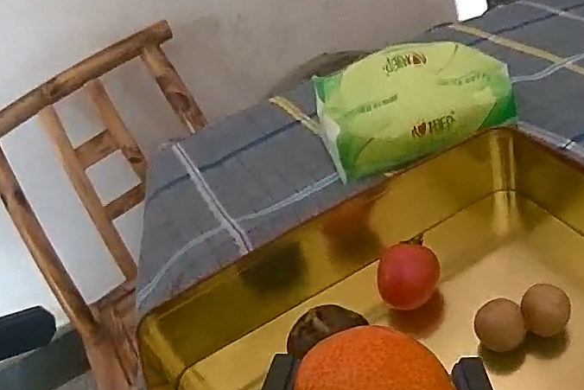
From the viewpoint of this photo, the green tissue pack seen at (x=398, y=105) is 35 centimeters away.
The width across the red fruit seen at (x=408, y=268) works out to 3 centimeters.
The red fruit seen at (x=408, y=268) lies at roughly 26 centimeters from the camera.
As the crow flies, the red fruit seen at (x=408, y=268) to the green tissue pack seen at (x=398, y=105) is 14 centimeters.
